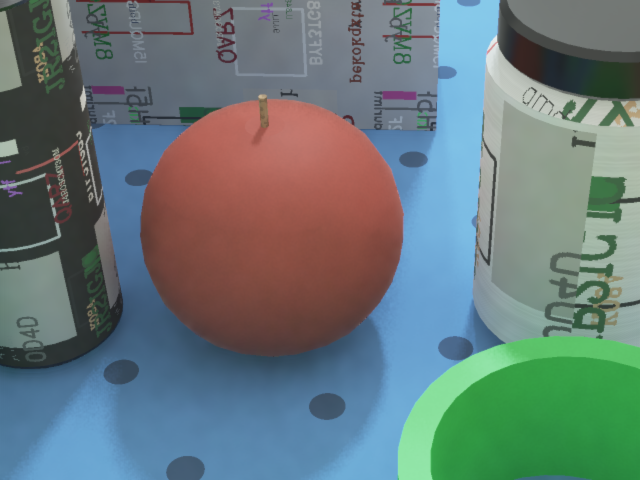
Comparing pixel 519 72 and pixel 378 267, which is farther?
pixel 378 267

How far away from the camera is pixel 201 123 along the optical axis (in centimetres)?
37.1

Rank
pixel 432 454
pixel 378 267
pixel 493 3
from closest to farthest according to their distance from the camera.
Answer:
1. pixel 432 454
2. pixel 378 267
3. pixel 493 3

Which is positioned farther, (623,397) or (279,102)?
(279,102)

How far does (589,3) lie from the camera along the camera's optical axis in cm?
33.2

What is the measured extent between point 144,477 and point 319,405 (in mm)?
59

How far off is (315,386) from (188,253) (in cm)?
6.5

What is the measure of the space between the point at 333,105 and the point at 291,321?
15.8cm

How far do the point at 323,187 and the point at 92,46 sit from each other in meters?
0.176

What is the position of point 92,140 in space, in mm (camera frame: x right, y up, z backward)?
(-70, 30, -365)

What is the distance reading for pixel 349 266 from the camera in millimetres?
351

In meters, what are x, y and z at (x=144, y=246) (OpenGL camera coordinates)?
(-0.054, -0.002, -0.369)

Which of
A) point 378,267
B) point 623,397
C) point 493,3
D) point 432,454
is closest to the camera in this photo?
point 432,454

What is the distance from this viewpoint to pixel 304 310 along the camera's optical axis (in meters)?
0.351

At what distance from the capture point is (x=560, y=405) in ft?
1.084

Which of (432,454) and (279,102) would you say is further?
(279,102)

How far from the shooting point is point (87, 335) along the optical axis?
0.387m

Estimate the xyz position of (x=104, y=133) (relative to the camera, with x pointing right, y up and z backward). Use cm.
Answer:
(-9.0, 4.5, -50.1)

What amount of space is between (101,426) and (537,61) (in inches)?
6.77

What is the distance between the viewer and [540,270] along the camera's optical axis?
357mm

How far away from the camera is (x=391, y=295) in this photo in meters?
0.414

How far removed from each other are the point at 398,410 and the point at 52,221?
0.395ft

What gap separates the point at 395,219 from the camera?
1.201 feet
